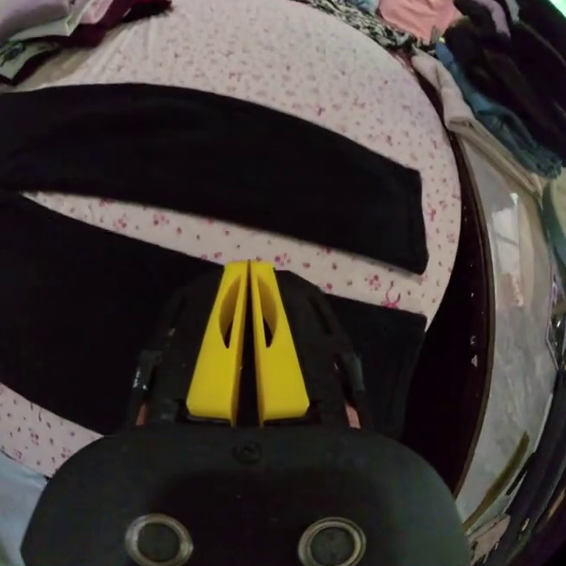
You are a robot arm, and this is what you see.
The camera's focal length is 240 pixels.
Q1. If I'm looking through this camera, how far away is the point at x=392, y=248? Roughly is fine.
A1. 29 centimeters

Q2. I'd like the distance from the camera to the point at x=452, y=185. Roughly is fine.
A2. 37 centimeters

Q3. The point at x=358, y=67 from the point at x=392, y=248, distance? Roughly is fine.
A3. 46 centimeters

